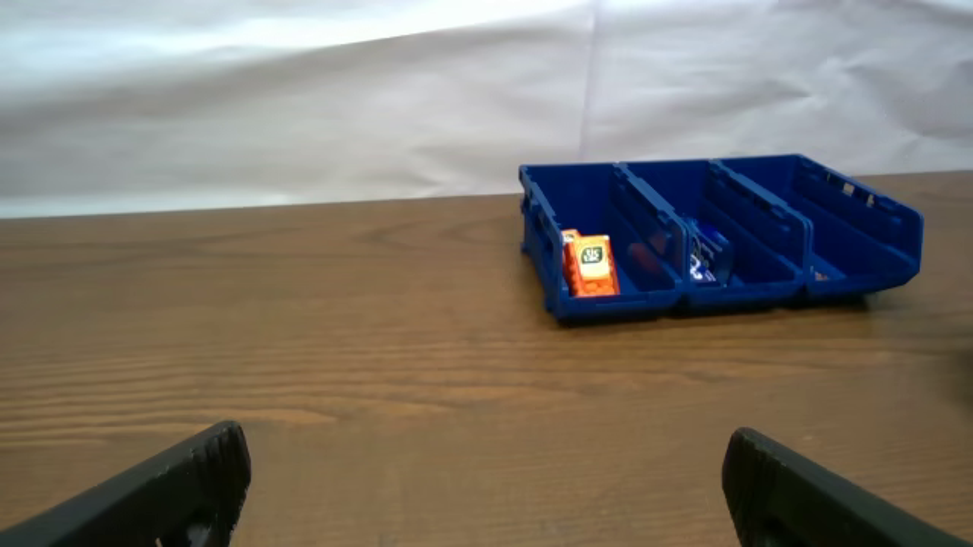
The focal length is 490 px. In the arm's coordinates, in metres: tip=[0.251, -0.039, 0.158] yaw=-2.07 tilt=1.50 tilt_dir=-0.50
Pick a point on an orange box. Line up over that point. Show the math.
Orange box: at (589, 259)
Going straight down, the gripper lands: below the image
Error right in the image ≈ 0.074 m
Error up in the image ≈ 0.291 m
Image right, in the arm's axes = (cos(yaw), sin(yaw)) = (cos(-2.07), sin(-2.07)) = (-0.479, -0.878)
Image up, in the arm's axes = (-sin(yaw), cos(yaw)) = (0.878, -0.479)
Move = error right × image right + error up × image up = 0.074 × (-0.479, -0.878) + 0.291 × (0.878, -0.479) = (0.220, -0.204) m
Goal = tip + move = (0.251, -0.039) + (0.220, -0.204) = (0.471, -0.243) m
Distance to move = √(0.220² + (-0.204)²) = 0.300 m
Lined up before moving (within 0.02 m)? 0.300 ≥ 0.02, so no
